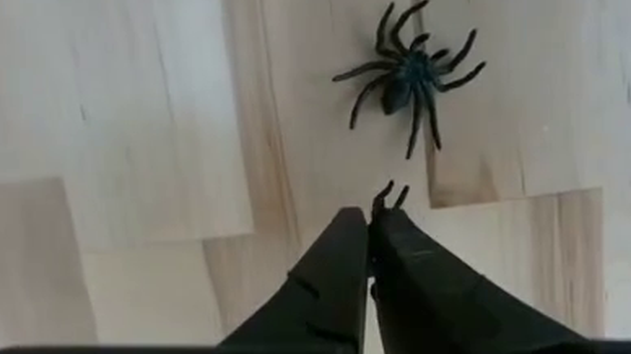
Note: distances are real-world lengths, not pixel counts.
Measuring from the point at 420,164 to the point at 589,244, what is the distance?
0.049m

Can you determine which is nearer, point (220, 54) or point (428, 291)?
point (428, 291)

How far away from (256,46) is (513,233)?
7.8cm

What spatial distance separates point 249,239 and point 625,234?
95 mm

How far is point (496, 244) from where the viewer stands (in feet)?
0.437

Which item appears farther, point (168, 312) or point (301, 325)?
point (168, 312)

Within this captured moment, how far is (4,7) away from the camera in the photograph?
11.8cm

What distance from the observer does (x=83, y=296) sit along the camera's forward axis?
0.442 ft

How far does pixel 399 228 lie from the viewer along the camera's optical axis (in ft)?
0.315

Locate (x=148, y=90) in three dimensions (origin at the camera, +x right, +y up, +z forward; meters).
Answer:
(-0.039, 0.020, 0.123)

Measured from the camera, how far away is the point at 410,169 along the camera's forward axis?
0.128 metres

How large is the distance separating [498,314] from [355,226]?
3.6cm

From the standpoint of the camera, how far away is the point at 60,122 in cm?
12.5

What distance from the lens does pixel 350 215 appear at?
10.4 cm

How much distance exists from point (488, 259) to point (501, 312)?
0.235 feet

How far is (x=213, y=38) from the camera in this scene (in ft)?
0.396

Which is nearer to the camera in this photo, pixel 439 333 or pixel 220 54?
pixel 439 333

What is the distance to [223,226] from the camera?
5.16 inches

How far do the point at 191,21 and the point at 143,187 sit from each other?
0.041 meters

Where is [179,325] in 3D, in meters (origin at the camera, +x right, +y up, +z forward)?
(-0.034, -0.038, 0.137)

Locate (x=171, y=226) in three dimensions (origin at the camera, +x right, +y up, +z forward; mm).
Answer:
(-35, -12, 131)
